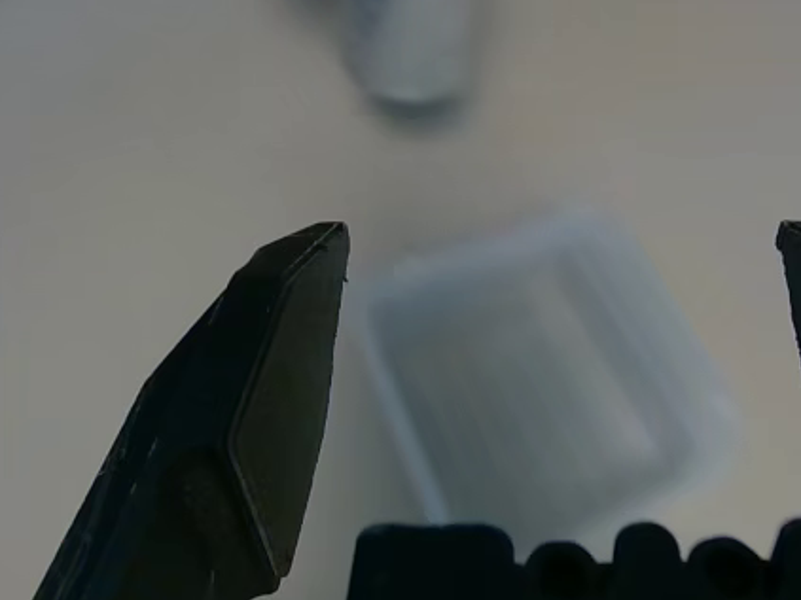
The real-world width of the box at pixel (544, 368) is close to 126 millimetres.
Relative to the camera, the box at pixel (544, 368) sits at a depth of 288 millimetres.
